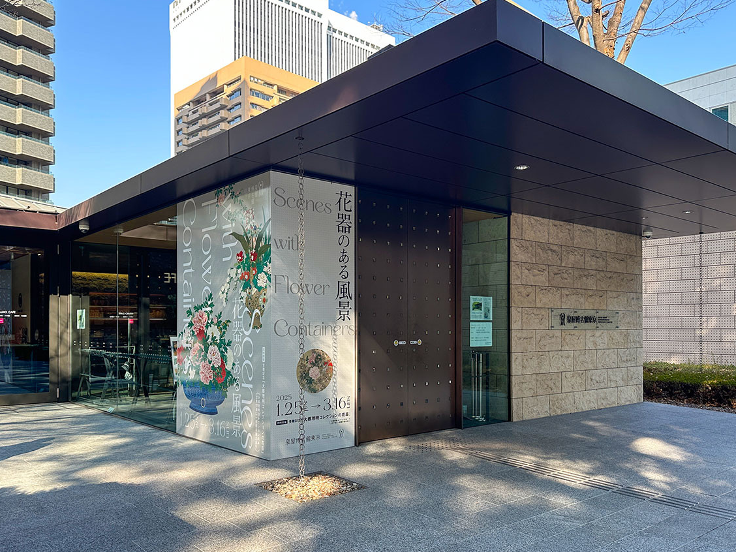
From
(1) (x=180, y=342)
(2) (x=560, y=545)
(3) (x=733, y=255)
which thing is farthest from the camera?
(3) (x=733, y=255)

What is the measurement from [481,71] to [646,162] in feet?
9.94

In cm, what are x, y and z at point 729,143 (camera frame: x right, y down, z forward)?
(336, -123, 548)

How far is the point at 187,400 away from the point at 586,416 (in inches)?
235

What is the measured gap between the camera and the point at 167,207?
26.4ft

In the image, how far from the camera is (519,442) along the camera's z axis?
23.6 feet

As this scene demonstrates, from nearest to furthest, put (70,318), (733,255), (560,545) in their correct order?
(560,545), (70,318), (733,255)

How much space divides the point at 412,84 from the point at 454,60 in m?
0.44

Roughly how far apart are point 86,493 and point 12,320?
6.24 metres

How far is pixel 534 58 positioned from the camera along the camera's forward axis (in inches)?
139

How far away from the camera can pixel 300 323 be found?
6279 mm

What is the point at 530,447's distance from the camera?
689 cm

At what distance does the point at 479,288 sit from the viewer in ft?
27.5

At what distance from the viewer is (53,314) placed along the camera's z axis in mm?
10520

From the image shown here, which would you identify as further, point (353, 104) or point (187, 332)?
point (187, 332)

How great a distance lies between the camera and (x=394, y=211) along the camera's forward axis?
289 inches

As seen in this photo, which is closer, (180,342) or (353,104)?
(353,104)

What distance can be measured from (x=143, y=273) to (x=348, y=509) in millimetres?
5560

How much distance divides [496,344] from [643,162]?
3526 millimetres

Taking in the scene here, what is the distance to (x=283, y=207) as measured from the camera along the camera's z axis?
6278 millimetres

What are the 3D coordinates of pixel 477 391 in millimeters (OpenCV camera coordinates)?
(1530, 1612, 8203)

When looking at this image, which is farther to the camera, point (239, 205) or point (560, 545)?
point (239, 205)

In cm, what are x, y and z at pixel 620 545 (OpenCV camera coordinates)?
(171, 182, 397)
